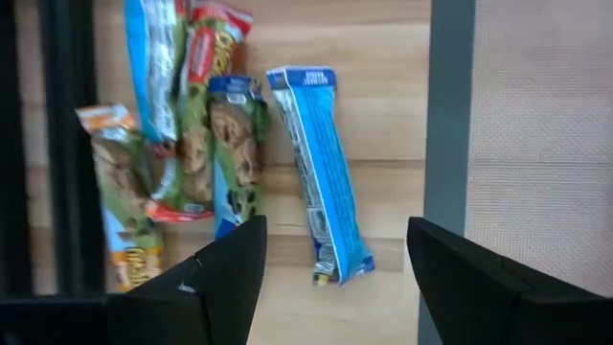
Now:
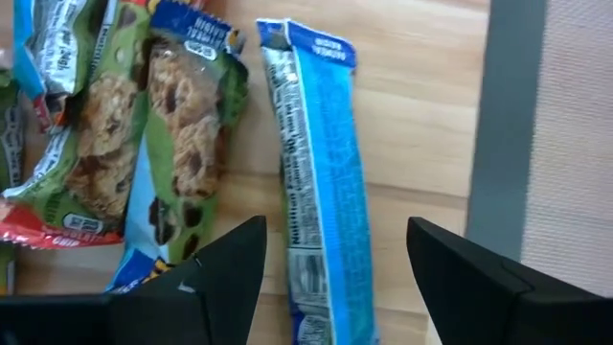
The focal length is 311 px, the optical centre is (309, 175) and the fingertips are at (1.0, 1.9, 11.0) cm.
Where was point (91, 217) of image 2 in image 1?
[196, 203]
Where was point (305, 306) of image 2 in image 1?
[320, 239]
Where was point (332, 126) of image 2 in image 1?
[321, 133]
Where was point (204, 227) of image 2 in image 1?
[257, 202]
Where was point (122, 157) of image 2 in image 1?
[206, 169]
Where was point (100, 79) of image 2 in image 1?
[187, 129]
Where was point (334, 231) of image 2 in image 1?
[329, 196]
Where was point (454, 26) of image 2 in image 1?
[405, 40]
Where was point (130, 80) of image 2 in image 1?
[202, 126]
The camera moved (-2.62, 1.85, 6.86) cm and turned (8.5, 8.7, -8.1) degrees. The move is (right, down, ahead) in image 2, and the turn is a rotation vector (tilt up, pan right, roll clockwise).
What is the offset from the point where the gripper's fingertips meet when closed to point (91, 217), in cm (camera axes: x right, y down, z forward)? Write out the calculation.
Match in image 1: (196, 203)
Lens distortion: small
Corrected for the turn = (196, 203) rotated by (-8.5, -8.7, 8.1) degrees = (129, 233)
Shift in x = 129 − 91 = 38 px
Pixels from centre = 129 − 309 = -180 px
Depth = (focal length × move right − pixels from centre × move ahead) ÷ shift = (311 × (-2.62) − (-180) × 6.86) ÷ 38 = (-814.82 − (-1234.8)) ÷ 38 = 419.98 ÷ 38 = 11.1 cm
Right of the camera = (x − centre x) × depth ÷ focal length = (91 − 309) × 11.1 ÷ 311 = -7.8 cm
Down from the camera = (y − centre y) × depth ÷ focal length = (217 − 175) × 11.1 ÷ 311 = 1.5 cm
Offset = (right, down, depth) − fingertips = (-7.8, 1.5, 11.1) − (1.0, 1.9, 11.0) = (-8.8, -0.4, 0.1) cm
Between the fingers? no
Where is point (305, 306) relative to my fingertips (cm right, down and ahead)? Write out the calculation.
Match in image 1: (320, 239)
Lens distortion: small
Corrected for the turn = (320, 239) rotated by (-8.5, -8.7, 8.1) degrees = (259, 287)
Shift in x = 259 − 305 = -46 px
Pixels from centre = 259 − 309 = -50 px
Depth = (focal length × move right − pixels from centre × move ahead) ÷ shift = (311 × (-2.62) − (-50) × 6.86) ÷ (-46) = (-814.82 − (-343)) ÷ (-46) = -471.82 ÷ (-46) = 10.3 cm
Right of the camera = (x − centre x) × depth ÷ focal length = (305 − 309) × 10.3 ÷ 311 = -0.1 cm
Down from the camera = (y − centre y) × depth ÷ focal length = (306 − 175) × 10.3 ÷ 311 = 4.3 cm
Offset = (right, down, depth) − fingertips = (-0.1, 4.3, 10.3) − (1.0, 1.9, 11.0) = (-1.1, 2.4, -0.7) cm
Between the fingers? no
